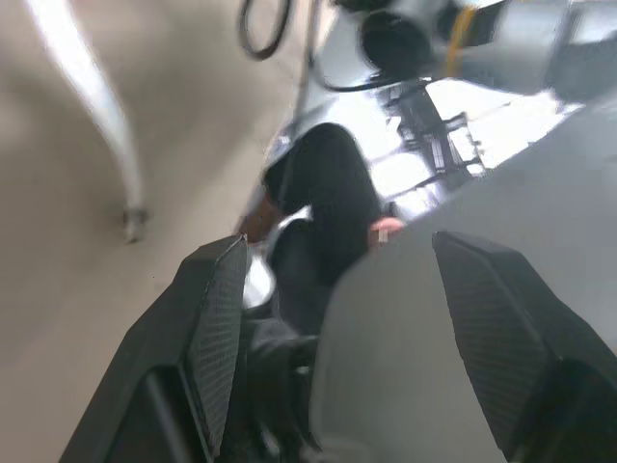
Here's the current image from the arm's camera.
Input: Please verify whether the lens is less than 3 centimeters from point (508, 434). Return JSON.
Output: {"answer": false}
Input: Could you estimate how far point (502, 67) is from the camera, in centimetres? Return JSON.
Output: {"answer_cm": 25.8}
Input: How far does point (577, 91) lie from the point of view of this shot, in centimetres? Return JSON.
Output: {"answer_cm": 24.2}
